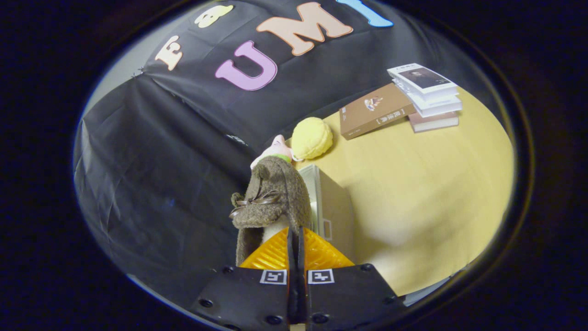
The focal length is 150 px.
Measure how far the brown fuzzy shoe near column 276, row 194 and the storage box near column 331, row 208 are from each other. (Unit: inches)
Roughly 5.5 inches in a straight line.
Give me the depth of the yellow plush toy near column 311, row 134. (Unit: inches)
Estimated at 19.4 inches.
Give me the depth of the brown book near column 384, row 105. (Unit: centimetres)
The depth is 37.9 centimetres.
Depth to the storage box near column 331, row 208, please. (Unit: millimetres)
I'd estimate 257 millimetres.
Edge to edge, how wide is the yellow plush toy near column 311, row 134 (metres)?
About 0.145 metres.
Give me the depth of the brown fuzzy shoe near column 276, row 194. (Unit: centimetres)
Roughly 15.6 centimetres.
